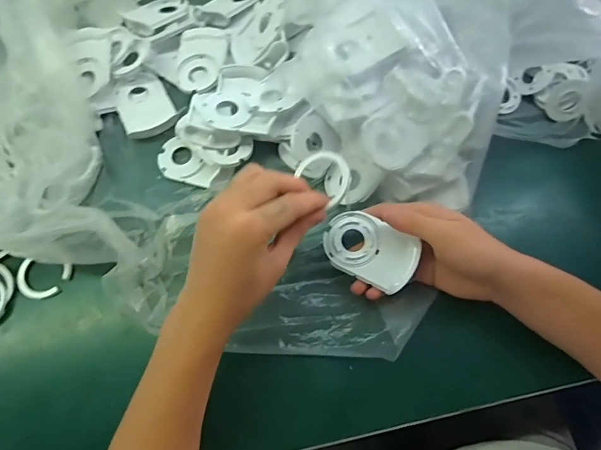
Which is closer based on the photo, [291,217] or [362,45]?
[291,217]

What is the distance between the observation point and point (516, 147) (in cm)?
43.5

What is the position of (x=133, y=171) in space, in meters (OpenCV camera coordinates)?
(-0.184, -0.060, 0.432)

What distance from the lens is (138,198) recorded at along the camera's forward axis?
413 mm

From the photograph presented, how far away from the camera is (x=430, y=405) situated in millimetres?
430

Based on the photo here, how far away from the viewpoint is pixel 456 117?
14.09 inches

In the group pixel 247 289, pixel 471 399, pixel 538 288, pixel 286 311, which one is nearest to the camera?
pixel 247 289

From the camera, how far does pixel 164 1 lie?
0.52m

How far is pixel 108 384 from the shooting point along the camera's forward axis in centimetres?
37.6

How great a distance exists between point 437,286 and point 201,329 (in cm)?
21.5

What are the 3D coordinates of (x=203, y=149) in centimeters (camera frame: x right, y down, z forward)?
(-10.3, -8.0, 41.5)

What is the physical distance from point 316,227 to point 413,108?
146mm

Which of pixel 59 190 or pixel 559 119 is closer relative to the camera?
pixel 59 190

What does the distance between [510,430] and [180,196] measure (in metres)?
0.47

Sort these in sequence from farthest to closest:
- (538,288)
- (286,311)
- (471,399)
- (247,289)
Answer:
(471,399) → (286,311) → (538,288) → (247,289)

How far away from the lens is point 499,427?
18.37 inches

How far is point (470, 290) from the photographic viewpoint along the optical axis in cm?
34.0

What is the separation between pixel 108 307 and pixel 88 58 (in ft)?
0.94

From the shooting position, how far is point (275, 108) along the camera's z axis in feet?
1.30

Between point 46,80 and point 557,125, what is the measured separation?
55.8 centimetres

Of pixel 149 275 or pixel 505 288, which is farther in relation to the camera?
pixel 149 275

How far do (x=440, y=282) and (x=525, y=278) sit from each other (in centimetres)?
7.0

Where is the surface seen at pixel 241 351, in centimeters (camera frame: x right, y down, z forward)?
(-5.4, 11.5, 35.4)
